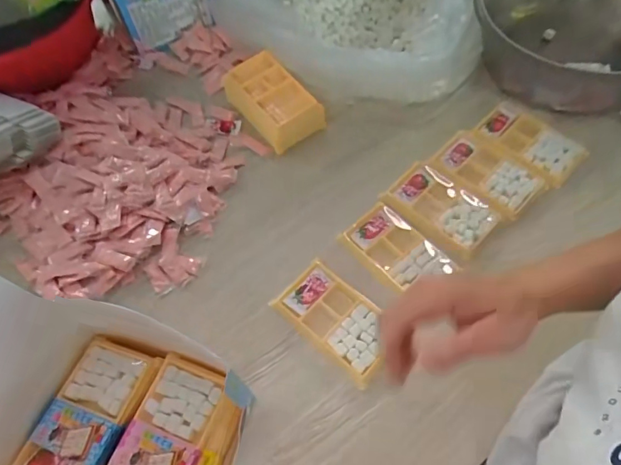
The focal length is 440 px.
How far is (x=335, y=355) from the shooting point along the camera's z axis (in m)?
0.470

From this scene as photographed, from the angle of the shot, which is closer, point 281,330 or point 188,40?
point 281,330

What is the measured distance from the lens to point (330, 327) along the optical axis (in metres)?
0.483

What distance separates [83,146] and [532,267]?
1.834ft

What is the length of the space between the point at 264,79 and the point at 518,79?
14.77 inches

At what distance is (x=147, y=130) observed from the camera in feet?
2.068

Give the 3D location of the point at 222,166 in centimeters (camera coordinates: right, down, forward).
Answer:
(-12.0, -9.1, 60.2)

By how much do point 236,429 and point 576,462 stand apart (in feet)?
0.900

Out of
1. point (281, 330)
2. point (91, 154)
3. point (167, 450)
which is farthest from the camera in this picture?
point (91, 154)

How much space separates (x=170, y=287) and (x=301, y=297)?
0.158 metres

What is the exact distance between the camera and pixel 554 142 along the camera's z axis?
0.592 meters

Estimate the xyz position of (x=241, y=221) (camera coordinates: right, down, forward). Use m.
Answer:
(-0.089, -0.014, 0.576)

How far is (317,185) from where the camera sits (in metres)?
0.601

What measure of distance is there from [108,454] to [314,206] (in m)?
0.357

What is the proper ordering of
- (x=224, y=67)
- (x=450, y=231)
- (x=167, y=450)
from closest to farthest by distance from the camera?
(x=167, y=450), (x=450, y=231), (x=224, y=67)

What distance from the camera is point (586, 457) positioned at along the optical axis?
8.91 inches

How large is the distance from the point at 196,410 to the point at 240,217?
257 mm

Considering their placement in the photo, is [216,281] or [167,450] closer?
[167,450]

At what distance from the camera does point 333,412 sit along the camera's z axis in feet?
1.471

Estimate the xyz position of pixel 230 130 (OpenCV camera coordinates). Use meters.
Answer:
(-0.115, -0.147, 0.639)

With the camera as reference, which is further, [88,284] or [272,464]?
[88,284]

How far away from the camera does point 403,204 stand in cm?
55.8

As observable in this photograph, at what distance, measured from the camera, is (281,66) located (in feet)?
2.085
